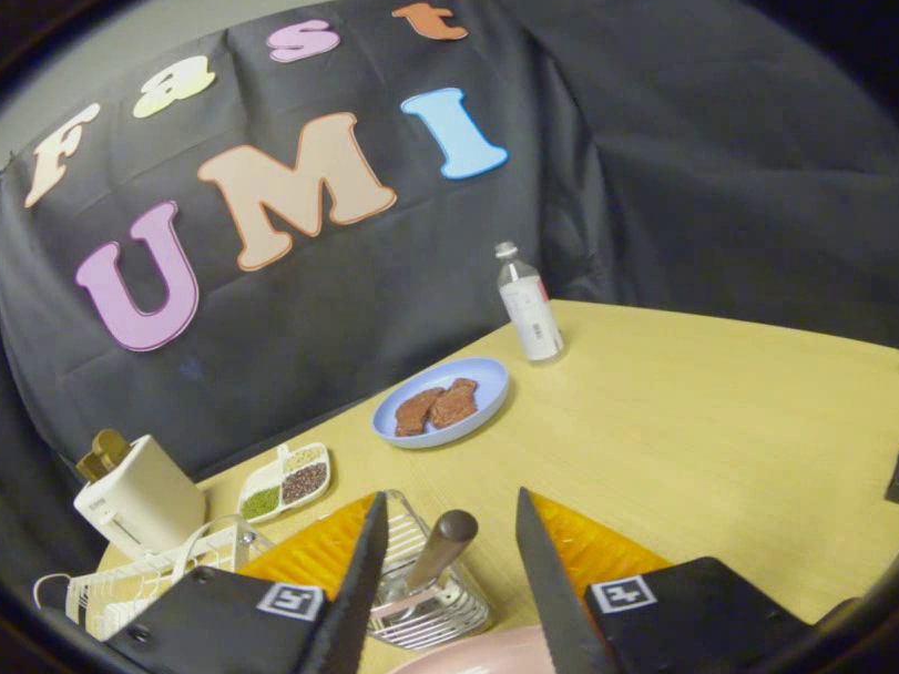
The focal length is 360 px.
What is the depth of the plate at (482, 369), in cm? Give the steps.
Actual size ≈ 21.0 cm
Opposite edges: (376, 432), (508, 376)
Apparent size = √((508 − 376)² + (432 − 376)²) = 143 px
Distance = focal length × actual size ÷ apparent size = 360 × 21.0 ÷ 143 = 52.9 cm
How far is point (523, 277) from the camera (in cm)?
49.4
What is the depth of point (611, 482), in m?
0.277
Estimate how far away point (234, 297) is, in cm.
62.1
